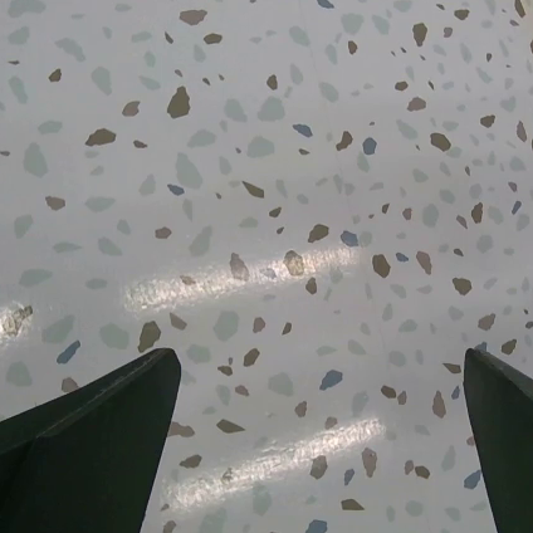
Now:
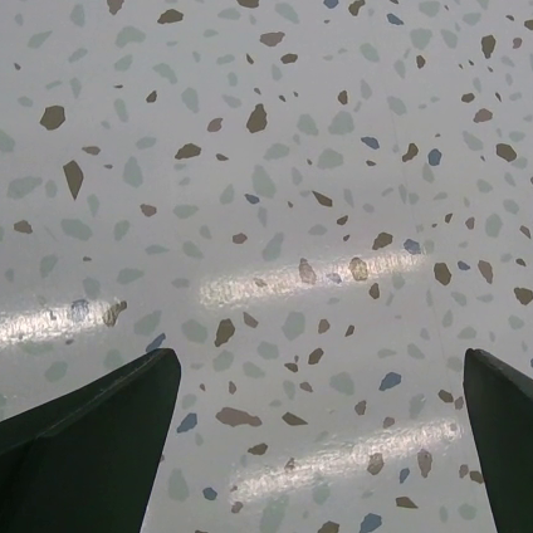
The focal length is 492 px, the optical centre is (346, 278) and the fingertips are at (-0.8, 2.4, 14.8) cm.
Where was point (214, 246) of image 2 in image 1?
[135, 242]
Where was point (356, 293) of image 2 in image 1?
[292, 288]
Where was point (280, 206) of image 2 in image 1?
[208, 198]
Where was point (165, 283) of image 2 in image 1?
[78, 284]
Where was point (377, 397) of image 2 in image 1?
[318, 397]
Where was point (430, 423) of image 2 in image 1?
[374, 420]
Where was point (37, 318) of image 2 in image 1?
out of view
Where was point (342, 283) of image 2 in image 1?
[277, 278]
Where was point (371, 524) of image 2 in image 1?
[316, 531]
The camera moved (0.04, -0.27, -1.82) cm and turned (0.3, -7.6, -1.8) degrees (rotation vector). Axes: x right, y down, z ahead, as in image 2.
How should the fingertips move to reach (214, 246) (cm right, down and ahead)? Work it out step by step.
Match in image 1: (135, 242)
Lens distortion: small
Corrected for the turn = (135, 242) rotated by (-0.3, 7.6, 1.8) degrees = (210, 241)
Parallax in y = 241 − 246 = -5 px, too small to triangulate
Depth by eye ≈ 35.1 cm
Right of the camera = (x − centre x) × depth / focal length = (214 − 346) × 35.1 / 492 = -9.4 cm
Down from the camera = (y − centre y) × depth / focal length = (246 − 278) × 35.1 / 492 = -2.3 cm
From the fingertips = (right, down, depth) − fingertips = (-9.4, -2.3, 35.1) − (-0.8, 2.4, 14.8) = (-8.6, -4.7, 20.3) cm
Is that point where the fingertips would close? no
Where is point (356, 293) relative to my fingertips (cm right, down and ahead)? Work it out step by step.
Match in image 1: (292, 288)
Lens distortion: small
Corrected for the turn = (292, 288) rotated by (-0.3, 7.6, 1.8) degrees = (357, 290)
Parallax in y = 290 − 293 = -3 px, too small to triangulate
Depth by eye ≈ 37.5 cm
Right of the camera = (x − centre x) × depth / focal length = (356 − 346) × 37.5 / 492 = 0.8 cm
Down from the camera = (y − centre y) × depth / focal length = (293 − 278) × 37.5 / 492 = 1.1 cm
From the fingertips = (right, down, depth) − fingertips = (0.8, 1.1, 37.5) − (-0.8, 2.4, 14.8) = (1.6, -1.3, 22.7) cm
Is that point where the fingertips would close? no
